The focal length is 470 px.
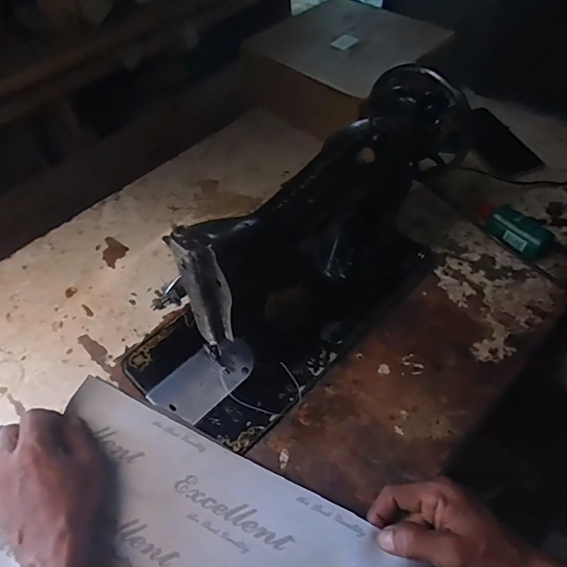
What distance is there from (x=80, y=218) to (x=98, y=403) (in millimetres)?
302

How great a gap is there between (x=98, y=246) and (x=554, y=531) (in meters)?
1.100

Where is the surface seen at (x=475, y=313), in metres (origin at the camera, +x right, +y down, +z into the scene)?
(0.227, 0.035, 0.550)

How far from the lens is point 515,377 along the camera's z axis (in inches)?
19.49

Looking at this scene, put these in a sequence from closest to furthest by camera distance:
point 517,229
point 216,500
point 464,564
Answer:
1. point 464,564
2. point 216,500
3. point 517,229

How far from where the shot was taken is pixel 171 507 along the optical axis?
423 mm

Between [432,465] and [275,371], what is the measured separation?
18.1 centimetres

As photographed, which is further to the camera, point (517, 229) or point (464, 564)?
point (517, 229)

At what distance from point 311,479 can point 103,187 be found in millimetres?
567

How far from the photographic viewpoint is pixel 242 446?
0.458 m

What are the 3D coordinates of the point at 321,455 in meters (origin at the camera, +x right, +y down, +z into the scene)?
(0.036, 0.166, 0.449)

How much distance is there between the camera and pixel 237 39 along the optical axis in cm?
75.2

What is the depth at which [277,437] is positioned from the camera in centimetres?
46.5

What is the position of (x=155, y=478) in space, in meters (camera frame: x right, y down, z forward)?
(-0.121, 0.184, 0.440)

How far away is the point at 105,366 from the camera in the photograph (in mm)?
520

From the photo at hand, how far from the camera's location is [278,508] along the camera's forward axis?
1.355ft

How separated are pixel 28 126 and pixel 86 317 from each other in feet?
1.269

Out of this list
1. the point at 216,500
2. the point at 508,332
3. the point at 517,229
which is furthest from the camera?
the point at 517,229

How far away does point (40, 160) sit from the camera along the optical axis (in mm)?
786

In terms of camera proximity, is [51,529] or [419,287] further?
[419,287]

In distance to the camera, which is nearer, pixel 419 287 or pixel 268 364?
pixel 268 364

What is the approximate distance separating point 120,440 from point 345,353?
252 millimetres

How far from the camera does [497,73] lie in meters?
0.788
